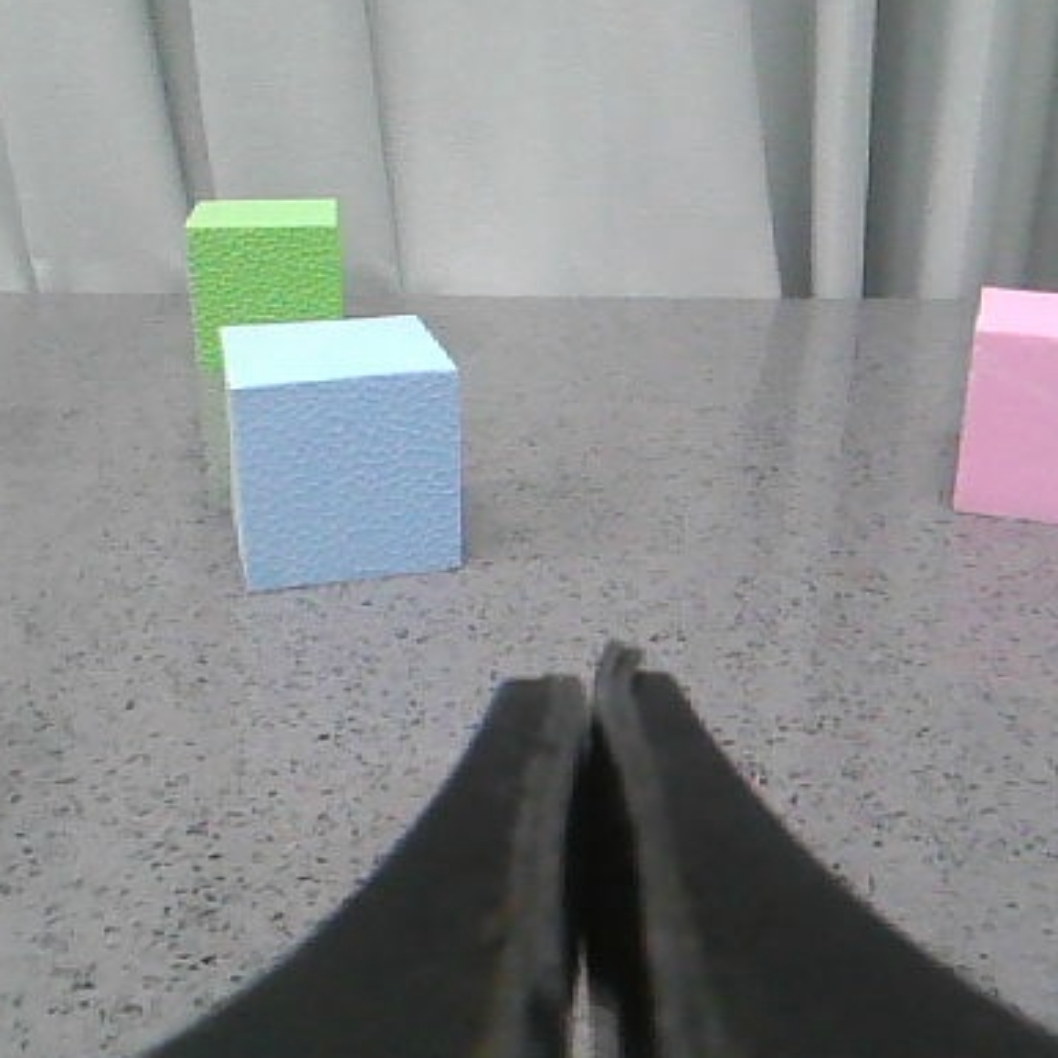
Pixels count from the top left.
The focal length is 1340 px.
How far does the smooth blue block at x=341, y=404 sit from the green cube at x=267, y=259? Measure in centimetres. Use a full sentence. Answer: As the crow flies, the green cube at x=267, y=259 to the smooth blue block at x=341, y=404 is 21.4 centimetres.
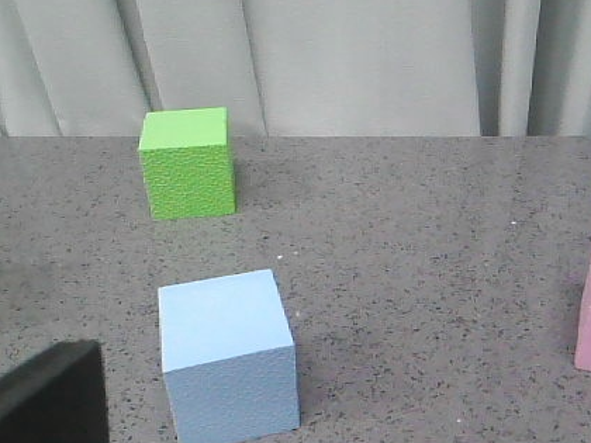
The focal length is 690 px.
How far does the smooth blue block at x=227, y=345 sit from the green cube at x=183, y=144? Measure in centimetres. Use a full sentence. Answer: As the crow flies, the green cube at x=183, y=144 to the smooth blue block at x=227, y=345 is 21.0 centimetres.
